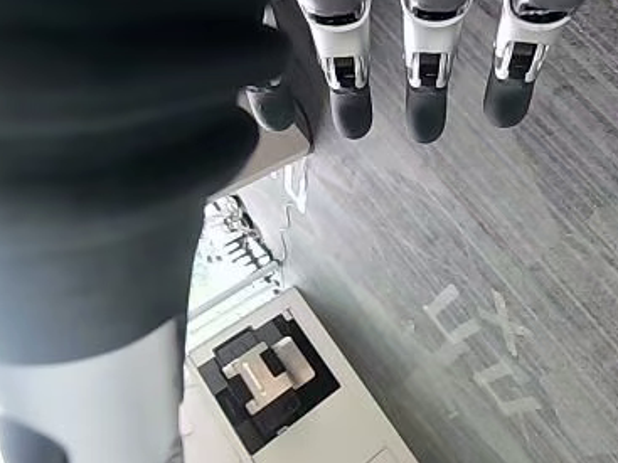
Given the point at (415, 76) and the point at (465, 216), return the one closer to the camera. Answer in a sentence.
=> Of the two, the point at (415, 76) and the point at (465, 216), the one nearest the camera is the point at (415, 76).
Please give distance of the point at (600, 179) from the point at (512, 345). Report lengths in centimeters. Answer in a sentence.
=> The distance separating the point at (600, 179) and the point at (512, 345) is roughly 68 cm.
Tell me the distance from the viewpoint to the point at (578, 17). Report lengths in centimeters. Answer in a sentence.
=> From where the picture was taken, the point at (578, 17) is about 74 cm away.
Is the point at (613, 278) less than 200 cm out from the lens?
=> Yep
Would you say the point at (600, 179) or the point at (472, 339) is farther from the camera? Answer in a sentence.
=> Checking the point at (600, 179) against the point at (472, 339), the farther from the camera turns out to be the point at (472, 339).
